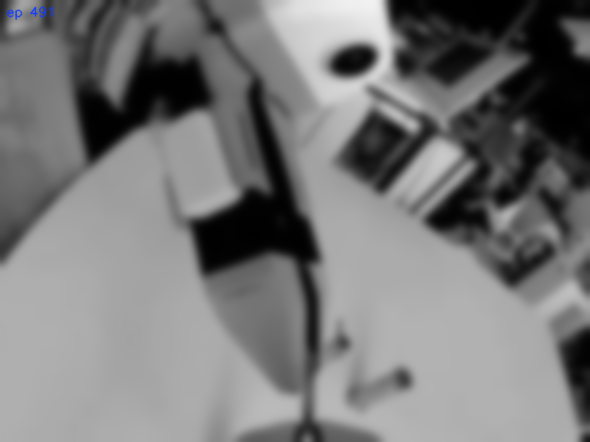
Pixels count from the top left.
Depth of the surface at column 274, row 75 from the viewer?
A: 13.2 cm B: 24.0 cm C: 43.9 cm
A
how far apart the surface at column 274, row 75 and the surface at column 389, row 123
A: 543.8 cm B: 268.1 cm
B
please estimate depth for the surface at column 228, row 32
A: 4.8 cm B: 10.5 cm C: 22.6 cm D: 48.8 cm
B
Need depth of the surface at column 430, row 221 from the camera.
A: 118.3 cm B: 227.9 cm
B
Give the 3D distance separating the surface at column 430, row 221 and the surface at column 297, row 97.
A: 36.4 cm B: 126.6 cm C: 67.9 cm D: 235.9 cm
D
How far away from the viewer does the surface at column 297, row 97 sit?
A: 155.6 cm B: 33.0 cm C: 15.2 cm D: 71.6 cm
C
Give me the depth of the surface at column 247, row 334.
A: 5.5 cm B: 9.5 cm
B
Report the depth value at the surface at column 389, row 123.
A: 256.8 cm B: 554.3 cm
A
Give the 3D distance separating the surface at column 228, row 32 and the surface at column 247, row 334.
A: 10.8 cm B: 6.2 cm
A
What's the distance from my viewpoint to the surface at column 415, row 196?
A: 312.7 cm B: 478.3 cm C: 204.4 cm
C
